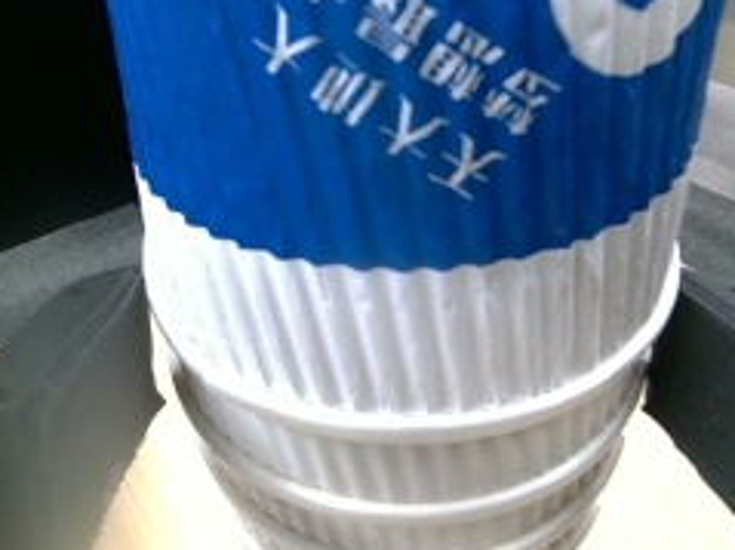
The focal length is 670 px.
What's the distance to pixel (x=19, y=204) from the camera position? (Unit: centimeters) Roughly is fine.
roughly 128 centimeters
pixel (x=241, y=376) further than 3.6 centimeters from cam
yes
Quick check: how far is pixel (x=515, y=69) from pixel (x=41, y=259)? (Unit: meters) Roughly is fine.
roughly 1.47 meters
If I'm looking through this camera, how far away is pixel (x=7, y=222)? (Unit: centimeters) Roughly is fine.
roughly 129 centimeters
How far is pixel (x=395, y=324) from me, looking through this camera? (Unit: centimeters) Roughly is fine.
roughly 6 centimeters
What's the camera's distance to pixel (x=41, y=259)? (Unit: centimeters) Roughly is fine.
roughly 134 centimeters
